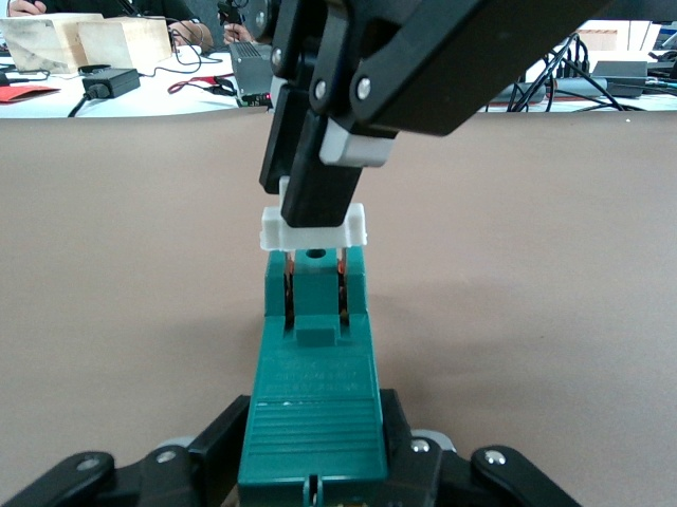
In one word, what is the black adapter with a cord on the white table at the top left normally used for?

Power

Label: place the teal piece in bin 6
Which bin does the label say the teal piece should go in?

Bin 6

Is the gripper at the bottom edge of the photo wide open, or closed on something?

Closed on something

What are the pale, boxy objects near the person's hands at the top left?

They are blocks of wood.

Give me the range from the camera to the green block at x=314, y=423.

12.0cm

